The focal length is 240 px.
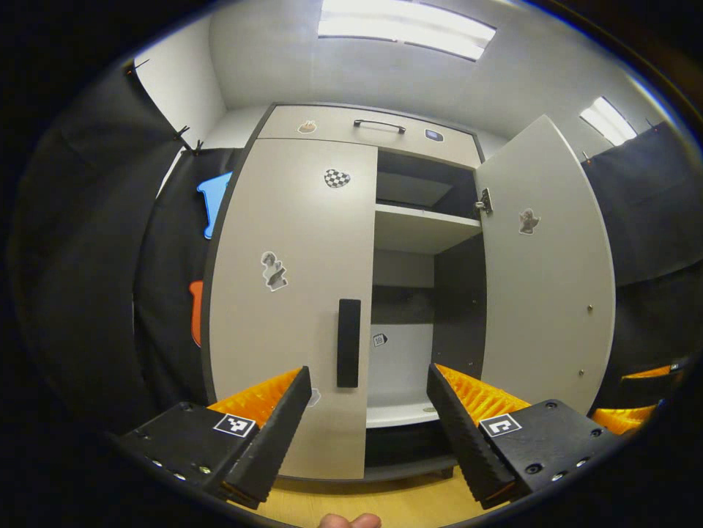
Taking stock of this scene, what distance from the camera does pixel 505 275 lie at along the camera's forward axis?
350 millimetres

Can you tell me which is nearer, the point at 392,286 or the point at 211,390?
the point at 211,390

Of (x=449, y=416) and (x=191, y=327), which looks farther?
(x=191, y=327)

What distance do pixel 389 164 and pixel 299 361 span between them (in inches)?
18.31

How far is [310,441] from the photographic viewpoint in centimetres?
27.4

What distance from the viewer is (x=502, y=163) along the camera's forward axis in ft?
1.152

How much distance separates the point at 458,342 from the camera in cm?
48.0

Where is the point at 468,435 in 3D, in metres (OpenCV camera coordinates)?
(0.042, 0.076, 0.058)

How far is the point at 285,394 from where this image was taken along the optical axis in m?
0.104

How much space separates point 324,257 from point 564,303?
36.1cm

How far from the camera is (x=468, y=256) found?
478 mm

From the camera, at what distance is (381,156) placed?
1.454 ft

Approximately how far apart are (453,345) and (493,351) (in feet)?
0.496

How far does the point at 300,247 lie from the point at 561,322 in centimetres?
40.3

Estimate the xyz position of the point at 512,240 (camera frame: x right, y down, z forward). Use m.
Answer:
(0.279, -0.048, 0.336)

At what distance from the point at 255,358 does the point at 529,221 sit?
0.491 metres

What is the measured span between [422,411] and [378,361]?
8.20 inches

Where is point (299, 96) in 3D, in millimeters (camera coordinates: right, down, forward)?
(-342, -1103, 1011)

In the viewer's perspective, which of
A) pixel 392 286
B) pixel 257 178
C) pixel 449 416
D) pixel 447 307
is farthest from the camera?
pixel 392 286

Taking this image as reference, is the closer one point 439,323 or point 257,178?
point 257,178

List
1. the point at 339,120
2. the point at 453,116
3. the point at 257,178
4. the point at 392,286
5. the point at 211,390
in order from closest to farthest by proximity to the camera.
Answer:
the point at 211,390 < the point at 257,178 < the point at 339,120 < the point at 392,286 < the point at 453,116

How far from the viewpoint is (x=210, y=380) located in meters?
0.276

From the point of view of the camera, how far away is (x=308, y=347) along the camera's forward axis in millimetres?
313
